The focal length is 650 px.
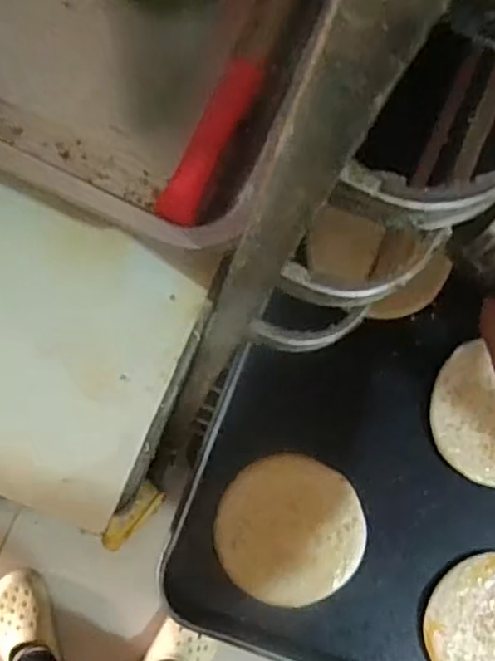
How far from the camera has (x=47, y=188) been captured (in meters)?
0.37

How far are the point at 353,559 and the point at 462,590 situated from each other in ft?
0.31

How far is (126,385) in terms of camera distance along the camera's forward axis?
0.40m

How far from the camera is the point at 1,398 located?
386 mm

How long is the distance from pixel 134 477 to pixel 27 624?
32.91 inches

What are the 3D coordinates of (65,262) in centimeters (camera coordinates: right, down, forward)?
(-11.3, -3.5, 41.3)

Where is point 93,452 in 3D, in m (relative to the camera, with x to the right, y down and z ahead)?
(-0.093, 0.076, 0.379)

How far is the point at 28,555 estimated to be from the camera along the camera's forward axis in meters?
1.09

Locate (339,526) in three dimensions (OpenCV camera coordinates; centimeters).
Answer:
(7.3, 16.0, 50.7)

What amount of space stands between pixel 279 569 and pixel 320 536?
0.04 metres

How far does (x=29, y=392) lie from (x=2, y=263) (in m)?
0.08

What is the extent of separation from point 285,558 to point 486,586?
172mm

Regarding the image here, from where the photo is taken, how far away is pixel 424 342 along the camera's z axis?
587 millimetres

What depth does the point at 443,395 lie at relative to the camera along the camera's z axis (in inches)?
21.91

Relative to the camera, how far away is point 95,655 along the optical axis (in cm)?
107.5

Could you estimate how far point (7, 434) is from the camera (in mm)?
378

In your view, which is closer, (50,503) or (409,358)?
(50,503)

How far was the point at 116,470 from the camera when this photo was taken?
1.233 feet

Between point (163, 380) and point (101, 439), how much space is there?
0.170ft
